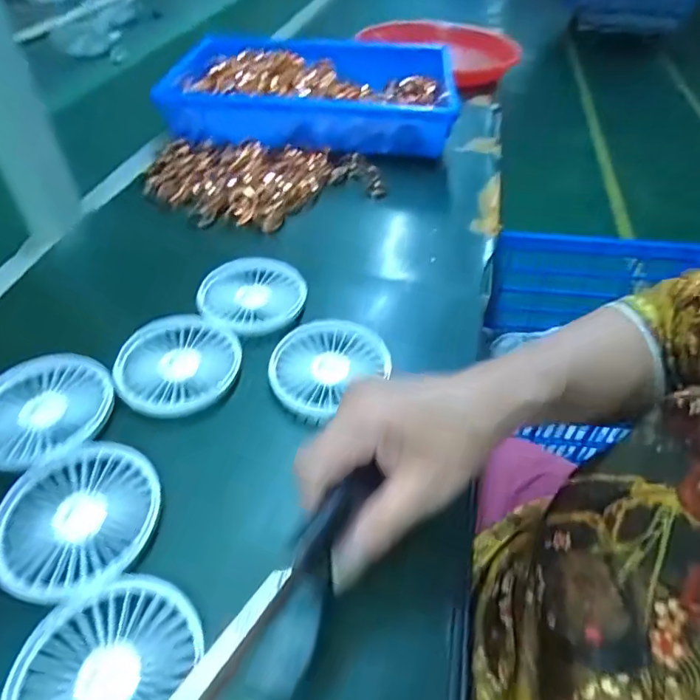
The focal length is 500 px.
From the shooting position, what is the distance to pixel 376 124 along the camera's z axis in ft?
1.923

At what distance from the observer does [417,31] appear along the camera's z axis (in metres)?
1.014

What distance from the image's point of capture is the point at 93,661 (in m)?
0.248

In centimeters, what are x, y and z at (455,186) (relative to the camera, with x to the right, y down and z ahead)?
(12.8, -19.9, 60.9)

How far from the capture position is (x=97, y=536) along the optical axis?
0.287 m

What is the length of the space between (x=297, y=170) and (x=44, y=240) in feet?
0.866

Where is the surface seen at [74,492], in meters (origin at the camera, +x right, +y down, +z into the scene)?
(-0.168, 0.087, 0.306)

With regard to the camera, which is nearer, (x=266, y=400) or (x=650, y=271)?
(x=266, y=400)

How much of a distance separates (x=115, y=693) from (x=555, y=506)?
9.08 inches

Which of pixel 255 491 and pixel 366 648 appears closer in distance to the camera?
pixel 366 648

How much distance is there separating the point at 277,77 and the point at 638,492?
2.194 feet

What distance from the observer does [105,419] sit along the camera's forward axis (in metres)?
0.340

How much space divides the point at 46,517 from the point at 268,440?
14.3cm

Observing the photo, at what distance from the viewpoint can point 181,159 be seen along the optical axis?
1.929 feet

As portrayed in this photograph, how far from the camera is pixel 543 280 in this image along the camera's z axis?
1.207 m

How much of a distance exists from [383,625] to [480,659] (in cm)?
8.5

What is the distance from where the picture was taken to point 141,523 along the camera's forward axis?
293mm

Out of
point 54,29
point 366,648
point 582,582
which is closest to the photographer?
point 582,582

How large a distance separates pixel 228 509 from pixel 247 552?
0.034m

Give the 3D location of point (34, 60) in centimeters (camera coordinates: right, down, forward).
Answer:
(-55.6, -50.9, 88.2)

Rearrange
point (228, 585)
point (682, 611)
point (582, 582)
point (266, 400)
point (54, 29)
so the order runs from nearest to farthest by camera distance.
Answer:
point (682, 611) < point (582, 582) < point (228, 585) < point (266, 400) < point (54, 29)

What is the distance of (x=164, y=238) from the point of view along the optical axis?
1.811 feet
